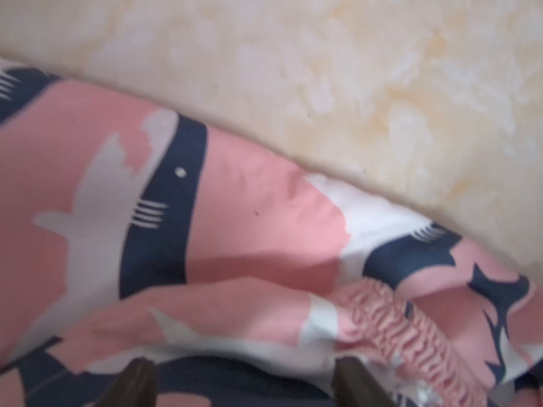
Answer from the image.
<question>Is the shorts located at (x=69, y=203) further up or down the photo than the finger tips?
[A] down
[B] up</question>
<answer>[B] up</answer>
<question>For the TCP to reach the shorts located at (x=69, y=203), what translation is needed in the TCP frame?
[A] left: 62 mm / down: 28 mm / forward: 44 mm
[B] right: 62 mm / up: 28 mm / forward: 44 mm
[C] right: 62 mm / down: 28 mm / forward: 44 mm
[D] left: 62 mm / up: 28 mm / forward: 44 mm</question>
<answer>[D] left: 62 mm / up: 28 mm / forward: 44 mm</answer>
